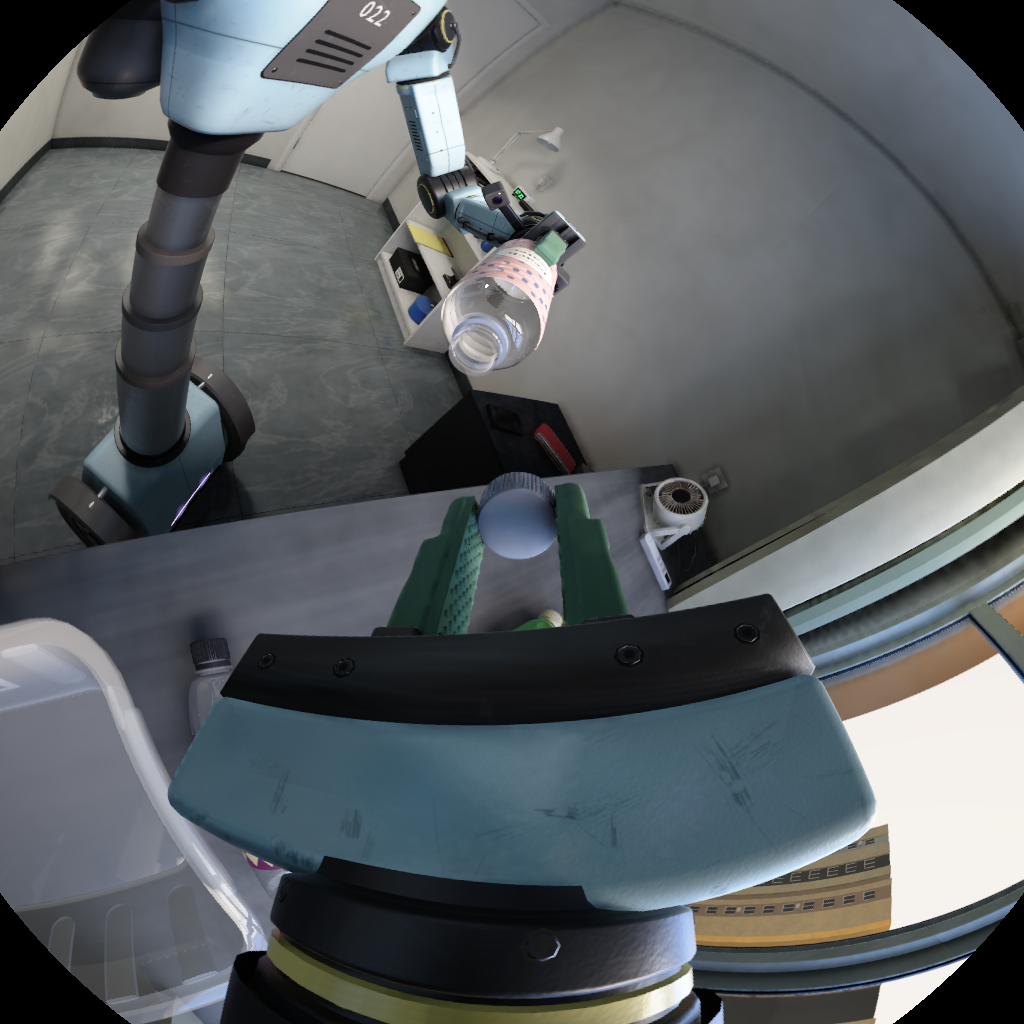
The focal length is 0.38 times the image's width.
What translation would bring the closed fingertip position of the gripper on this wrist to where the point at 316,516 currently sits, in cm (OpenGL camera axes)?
(-19.8, -0.5, -19.9)

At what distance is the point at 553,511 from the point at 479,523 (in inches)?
1.09

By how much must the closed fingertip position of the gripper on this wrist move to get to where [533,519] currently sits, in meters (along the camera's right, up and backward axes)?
(0.005, -0.003, 0.013)

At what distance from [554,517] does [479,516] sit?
2.7 cm

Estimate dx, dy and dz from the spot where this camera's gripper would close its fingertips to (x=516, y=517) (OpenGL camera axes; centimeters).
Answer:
(-0.1, -0.2, 1.3)

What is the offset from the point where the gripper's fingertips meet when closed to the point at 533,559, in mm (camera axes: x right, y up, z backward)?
(29, -71, -420)

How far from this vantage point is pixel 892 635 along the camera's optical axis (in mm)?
598

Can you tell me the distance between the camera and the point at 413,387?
5.956ft

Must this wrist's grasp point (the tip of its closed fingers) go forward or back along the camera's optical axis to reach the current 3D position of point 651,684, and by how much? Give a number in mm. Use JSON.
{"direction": "back", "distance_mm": 102}

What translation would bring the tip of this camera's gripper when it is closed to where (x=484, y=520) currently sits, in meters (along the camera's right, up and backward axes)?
(-0.013, -0.003, 0.011)

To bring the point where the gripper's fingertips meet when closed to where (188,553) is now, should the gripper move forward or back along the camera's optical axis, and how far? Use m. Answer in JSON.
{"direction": "forward", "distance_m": 0.090}

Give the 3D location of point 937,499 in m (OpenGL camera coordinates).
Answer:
(0.860, 0.025, -0.431)

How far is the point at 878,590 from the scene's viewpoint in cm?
59.4

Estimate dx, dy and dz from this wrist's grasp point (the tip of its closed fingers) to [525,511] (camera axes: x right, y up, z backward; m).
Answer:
(0.002, 0.000, 0.014)

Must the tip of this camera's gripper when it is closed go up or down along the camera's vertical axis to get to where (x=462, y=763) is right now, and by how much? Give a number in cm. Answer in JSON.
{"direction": "down", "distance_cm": 3.4}

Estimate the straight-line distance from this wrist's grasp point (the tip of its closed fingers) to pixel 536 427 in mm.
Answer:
1373

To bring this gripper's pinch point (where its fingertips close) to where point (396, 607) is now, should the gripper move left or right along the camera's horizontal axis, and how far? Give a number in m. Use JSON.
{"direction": "left", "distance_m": 0.033}

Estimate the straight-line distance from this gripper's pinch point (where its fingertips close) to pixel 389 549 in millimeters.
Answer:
286

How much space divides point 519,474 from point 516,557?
0.105 ft

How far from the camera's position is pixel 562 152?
1.44 m
